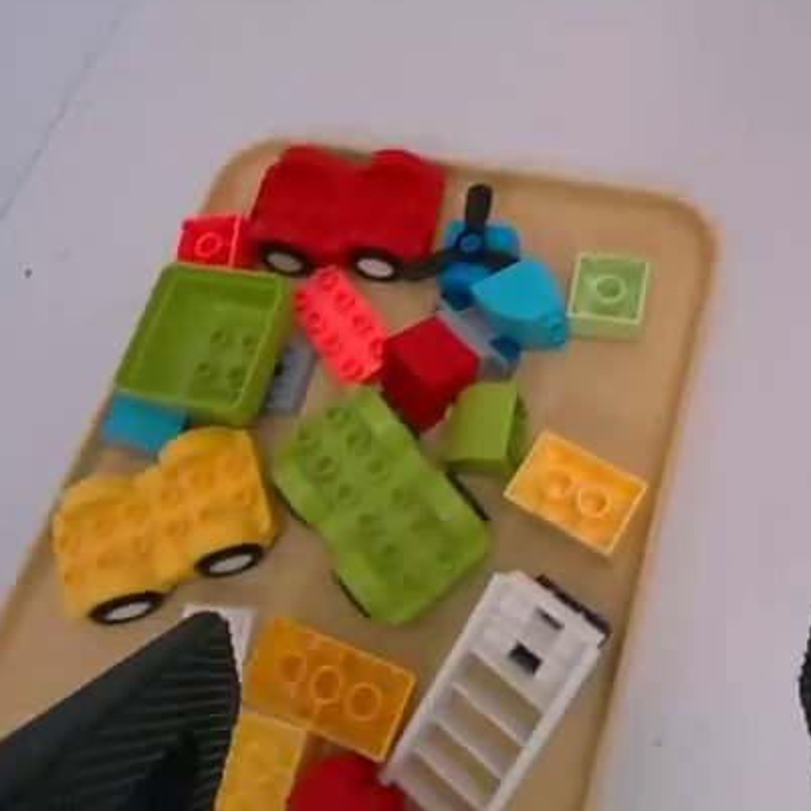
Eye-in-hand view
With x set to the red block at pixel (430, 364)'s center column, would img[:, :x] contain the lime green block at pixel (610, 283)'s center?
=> no
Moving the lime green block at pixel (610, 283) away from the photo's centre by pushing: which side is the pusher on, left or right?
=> left
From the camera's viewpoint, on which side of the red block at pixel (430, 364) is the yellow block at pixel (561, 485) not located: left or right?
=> left
